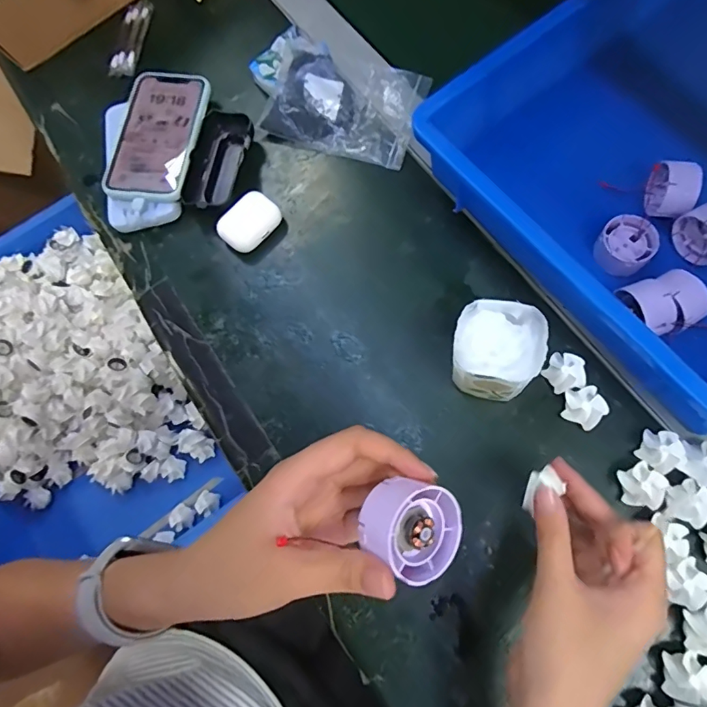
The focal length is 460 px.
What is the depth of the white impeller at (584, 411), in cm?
37.7
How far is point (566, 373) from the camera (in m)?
0.377
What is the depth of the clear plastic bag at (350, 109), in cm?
48.9
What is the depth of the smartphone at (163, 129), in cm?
47.3
